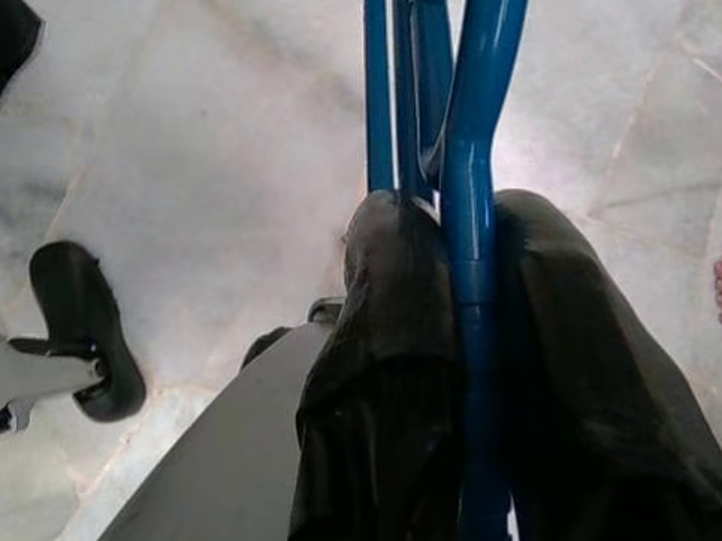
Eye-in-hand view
Q1. How far are the surface at (508, 307) and the surface at (322, 168) from each other?
A1. about 57.7 cm

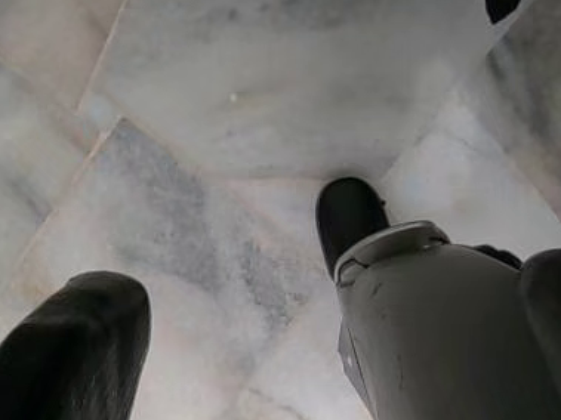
Q2. How far are the veined marble floor near (239, 96) and the surface at (85, 42) from each other?
A2. about 15.9 cm

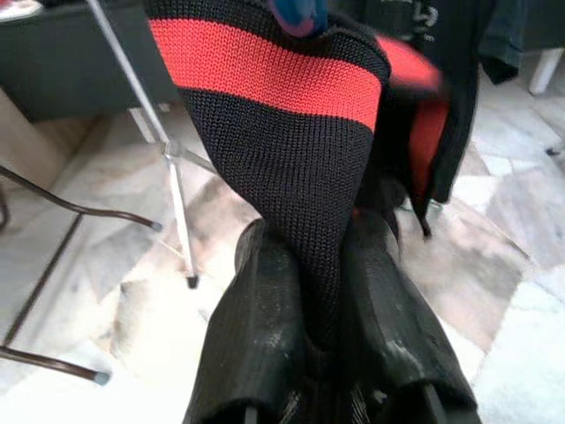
Q3. How far are the black-and-red knitted garment near (291, 115) and the surface at (90, 270) from each other?
A3. about 115.1 cm

